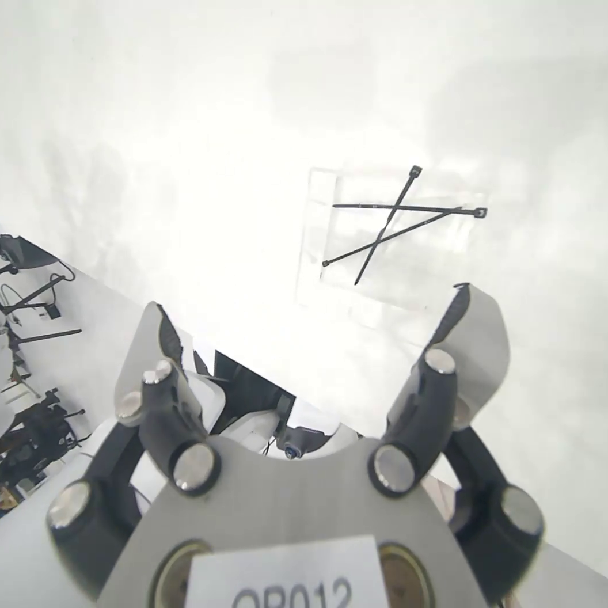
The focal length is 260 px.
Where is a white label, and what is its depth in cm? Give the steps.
Location: (328, 573)
Opposite edges: (190, 572), (381, 572)
Apparent size = 381 - 190 = 191 px
Physical size ~ 3.5 cm
Depth = focal length * physical size / apparent size = 260 * 3.5 / 191 = 4.8 cm
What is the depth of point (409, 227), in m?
0.170
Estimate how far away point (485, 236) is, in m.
0.155
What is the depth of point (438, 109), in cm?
14.3
